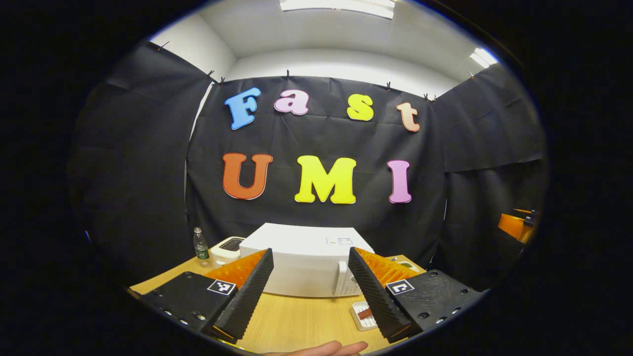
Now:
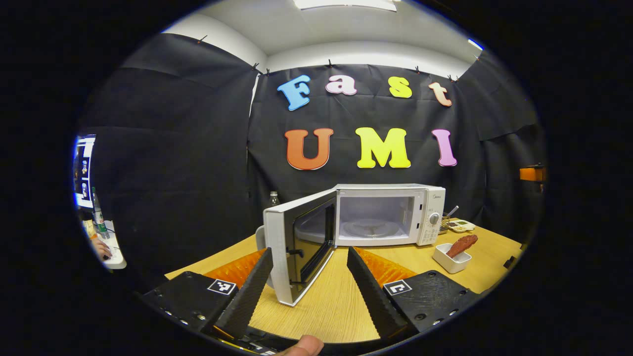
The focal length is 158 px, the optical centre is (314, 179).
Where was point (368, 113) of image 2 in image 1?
[315, 138]
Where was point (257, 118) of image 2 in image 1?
[200, 135]
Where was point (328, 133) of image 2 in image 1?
[267, 160]
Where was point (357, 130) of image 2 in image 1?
[299, 159]
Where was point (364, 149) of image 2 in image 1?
[304, 181]
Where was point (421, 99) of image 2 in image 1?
[383, 122]
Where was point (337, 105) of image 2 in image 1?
[282, 127]
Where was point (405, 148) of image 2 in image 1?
[351, 182]
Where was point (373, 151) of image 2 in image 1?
[314, 183]
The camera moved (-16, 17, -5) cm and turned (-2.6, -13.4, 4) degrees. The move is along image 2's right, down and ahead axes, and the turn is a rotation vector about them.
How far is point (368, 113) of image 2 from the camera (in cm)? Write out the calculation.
In image 1: (315, 138)
Lens distortion: too large to triangulate
Depth by eye ≈ 90.9 cm
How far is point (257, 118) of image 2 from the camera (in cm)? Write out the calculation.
In image 1: (200, 135)
Lens distortion: too large to triangulate
Depth by eye ≈ 96.0 cm
